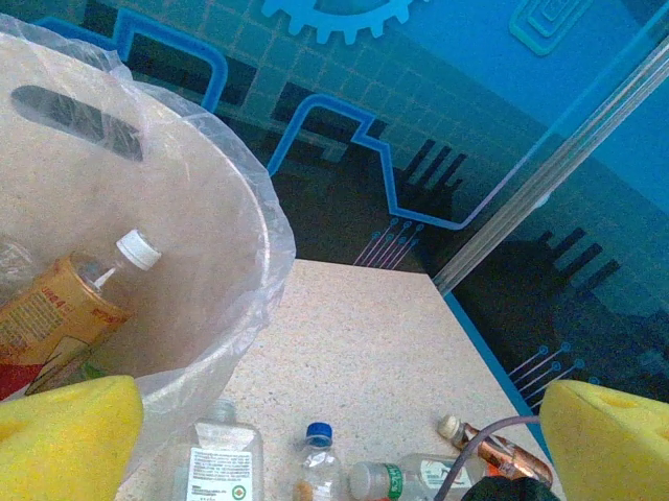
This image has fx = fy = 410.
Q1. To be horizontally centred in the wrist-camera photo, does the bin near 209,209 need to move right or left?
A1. right

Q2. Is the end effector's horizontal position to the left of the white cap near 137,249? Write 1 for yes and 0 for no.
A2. 0

